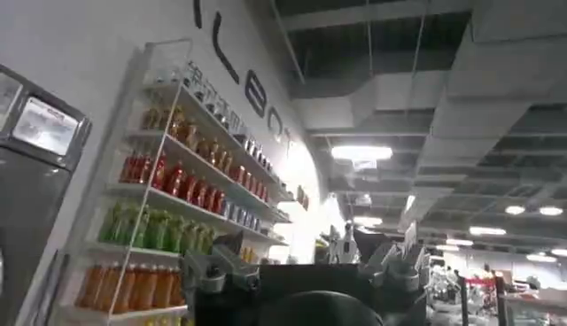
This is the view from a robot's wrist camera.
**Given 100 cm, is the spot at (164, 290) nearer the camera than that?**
no

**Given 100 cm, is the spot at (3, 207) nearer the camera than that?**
yes

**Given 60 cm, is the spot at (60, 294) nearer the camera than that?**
no

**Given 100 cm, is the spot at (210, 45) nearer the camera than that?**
no

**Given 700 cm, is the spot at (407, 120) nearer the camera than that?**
yes

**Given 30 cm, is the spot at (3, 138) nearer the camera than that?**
no

